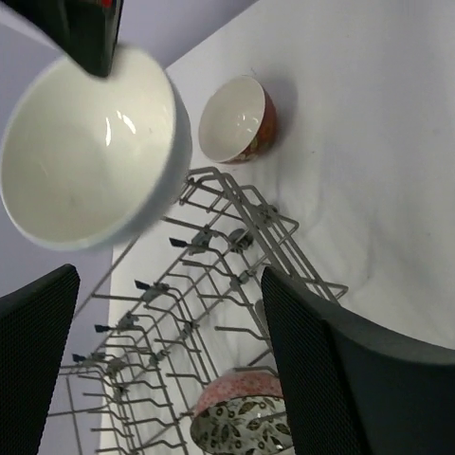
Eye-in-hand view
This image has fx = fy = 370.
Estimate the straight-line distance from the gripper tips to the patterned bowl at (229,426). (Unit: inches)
13.2 in
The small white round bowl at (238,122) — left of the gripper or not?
no
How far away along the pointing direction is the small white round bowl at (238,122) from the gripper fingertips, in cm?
36.9 cm
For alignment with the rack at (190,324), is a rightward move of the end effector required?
yes
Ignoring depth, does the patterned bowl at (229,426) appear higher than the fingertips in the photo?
no
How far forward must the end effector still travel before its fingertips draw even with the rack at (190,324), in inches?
5.7 in
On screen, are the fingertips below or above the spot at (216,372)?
above
